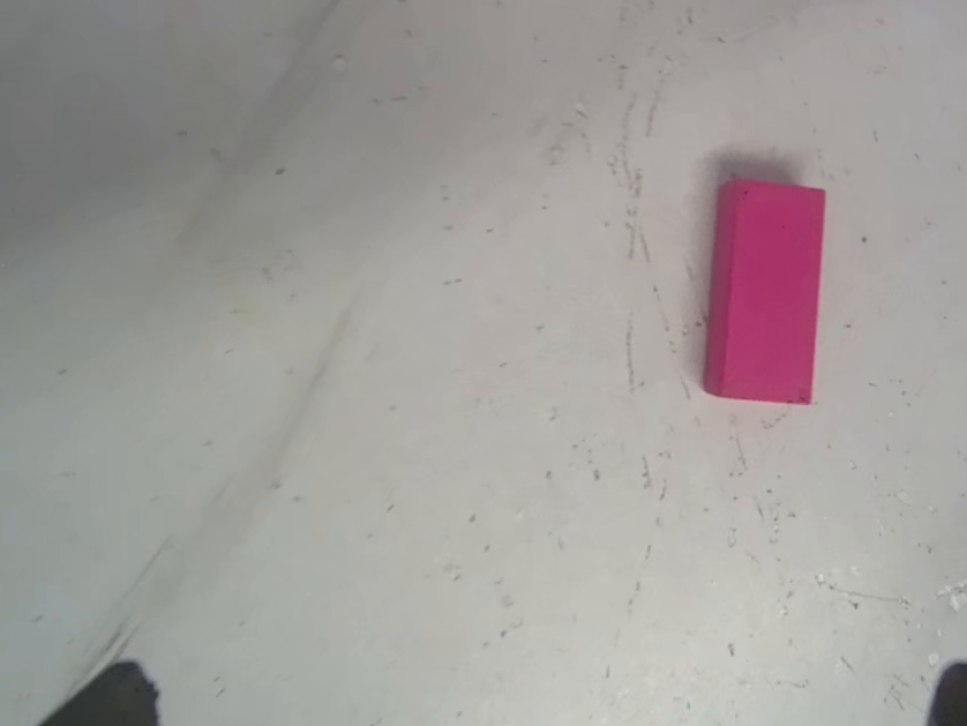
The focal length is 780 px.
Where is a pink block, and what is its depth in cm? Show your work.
Pixel: (766, 269)
Edges: (710, 288), (819, 295)
Apparent size = sqrt((819 - 710)**2 + (295 - 288)**2) = 109 px
Actual size ~ 3.2 cm
Depth = focal length * actual size / apparent size = 780 * 3.2 / 109 = 22.9 cm
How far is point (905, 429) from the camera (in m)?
0.249
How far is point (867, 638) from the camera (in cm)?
24.4
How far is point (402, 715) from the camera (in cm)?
22.1
